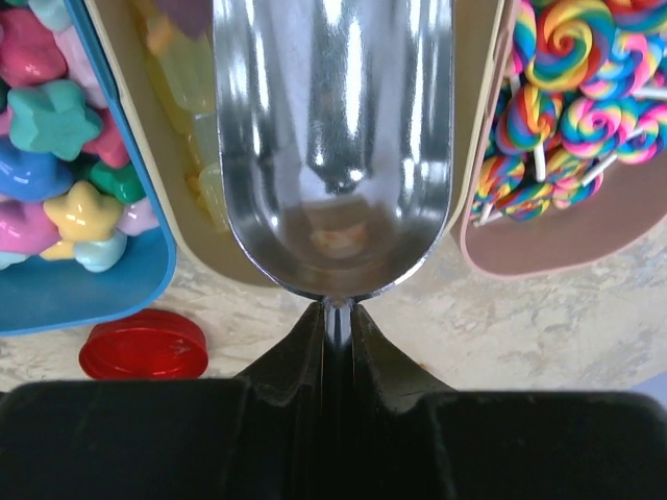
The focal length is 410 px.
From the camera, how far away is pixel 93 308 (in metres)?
0.156

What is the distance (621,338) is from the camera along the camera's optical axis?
0.350m

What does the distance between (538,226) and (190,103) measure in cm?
17.0

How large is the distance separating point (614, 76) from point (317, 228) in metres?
0.112

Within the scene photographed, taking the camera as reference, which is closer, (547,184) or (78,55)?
(78,55)

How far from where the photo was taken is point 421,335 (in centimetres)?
28.5

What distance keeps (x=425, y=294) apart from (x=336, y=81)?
0.165 meters

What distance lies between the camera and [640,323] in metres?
0.338

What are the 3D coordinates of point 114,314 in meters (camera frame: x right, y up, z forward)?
(-0.086, -0.022, 0.154)

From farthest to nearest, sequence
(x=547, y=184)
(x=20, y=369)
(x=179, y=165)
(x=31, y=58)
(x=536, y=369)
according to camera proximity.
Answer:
(x=536, y=369)
(x=20, y=369)
(x=547, y=184)
(x=179, y=165)
(x=31, y=58)

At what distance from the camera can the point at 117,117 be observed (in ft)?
0.347

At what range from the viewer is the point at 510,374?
0.356 m

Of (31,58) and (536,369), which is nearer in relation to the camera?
(31,58)

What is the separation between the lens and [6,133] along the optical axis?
0.400 ft

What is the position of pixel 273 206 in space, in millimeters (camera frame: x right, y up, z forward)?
(-21, 15, 124)

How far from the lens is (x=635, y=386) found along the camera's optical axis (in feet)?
1.459

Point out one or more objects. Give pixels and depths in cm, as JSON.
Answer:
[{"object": "pastel candies", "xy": [47, 120], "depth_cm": 11.2}, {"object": "metal scoop", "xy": [334, 156], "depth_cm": 12.2}, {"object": "blue tray", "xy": [94, 294], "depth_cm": 16.1}]
